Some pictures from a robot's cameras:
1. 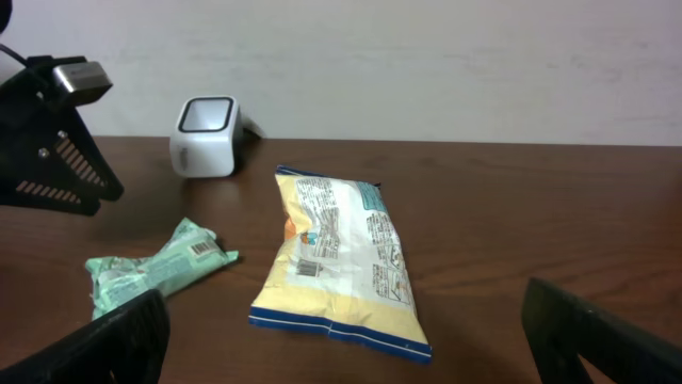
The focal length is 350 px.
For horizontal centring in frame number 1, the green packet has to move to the right.
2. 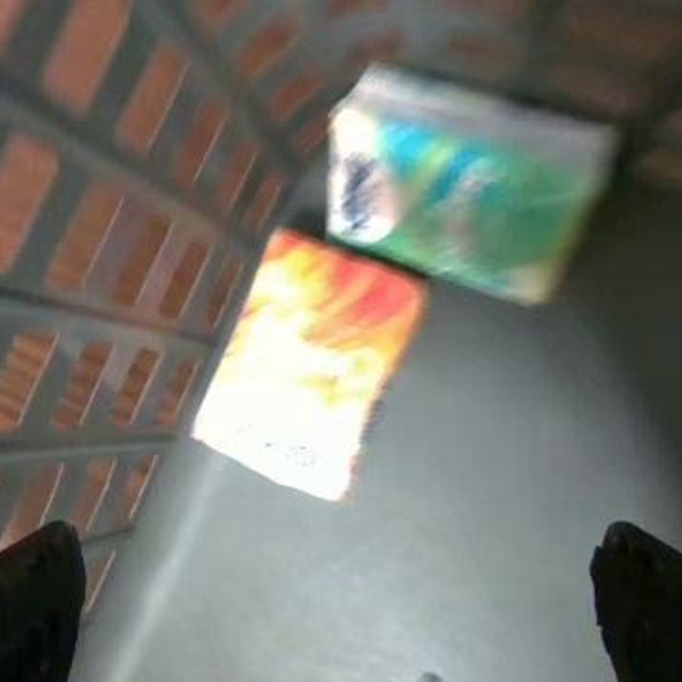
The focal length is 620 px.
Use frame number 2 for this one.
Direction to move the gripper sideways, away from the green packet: left.
